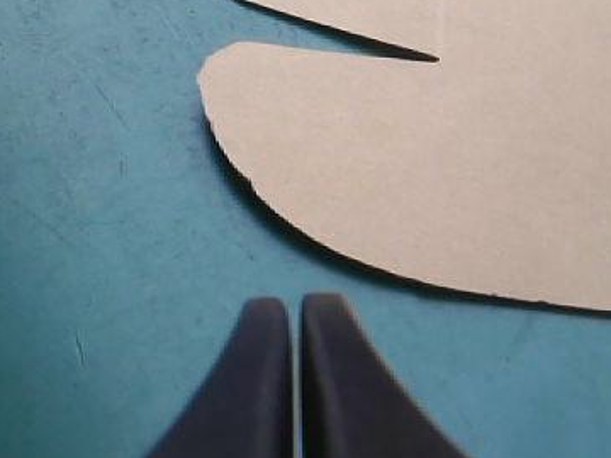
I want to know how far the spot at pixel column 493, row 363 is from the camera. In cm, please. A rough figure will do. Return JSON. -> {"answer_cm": 28}
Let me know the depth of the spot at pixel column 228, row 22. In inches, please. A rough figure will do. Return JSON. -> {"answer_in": 14}
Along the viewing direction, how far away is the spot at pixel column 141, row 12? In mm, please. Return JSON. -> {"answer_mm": 354}
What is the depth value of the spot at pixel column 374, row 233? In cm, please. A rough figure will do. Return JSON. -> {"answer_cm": 30}
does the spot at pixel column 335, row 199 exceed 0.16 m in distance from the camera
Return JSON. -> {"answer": true}
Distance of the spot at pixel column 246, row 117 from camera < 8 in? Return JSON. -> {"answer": false}
